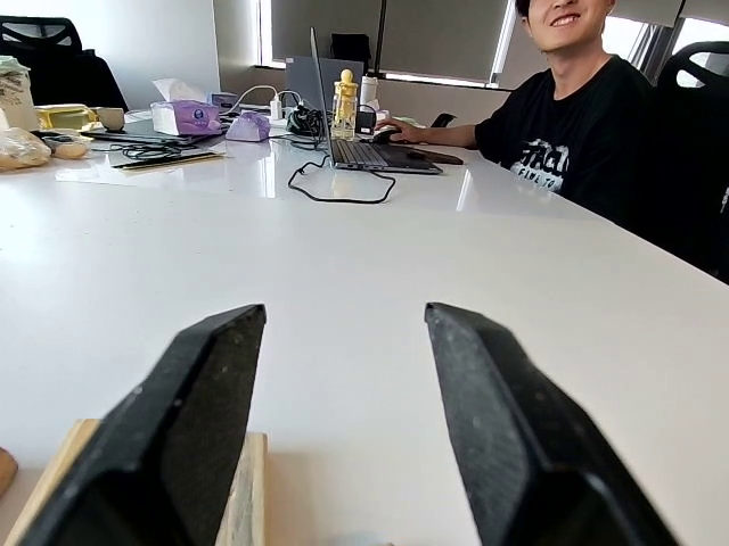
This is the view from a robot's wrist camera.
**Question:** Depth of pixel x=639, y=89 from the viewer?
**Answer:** 71.1 cm.

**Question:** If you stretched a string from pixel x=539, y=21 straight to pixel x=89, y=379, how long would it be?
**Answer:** 103.1 cm.

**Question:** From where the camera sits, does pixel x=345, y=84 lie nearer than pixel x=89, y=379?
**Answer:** Nope.

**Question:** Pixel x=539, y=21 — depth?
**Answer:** 76.4 cm.

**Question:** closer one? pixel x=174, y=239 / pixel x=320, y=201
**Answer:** Pixel x=174, y=239.

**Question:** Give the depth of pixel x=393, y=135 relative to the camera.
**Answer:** 105.7 cm.

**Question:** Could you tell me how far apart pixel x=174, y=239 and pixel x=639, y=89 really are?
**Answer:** 92.8 cm.

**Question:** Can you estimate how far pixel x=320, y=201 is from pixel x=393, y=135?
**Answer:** 67.5 cm.

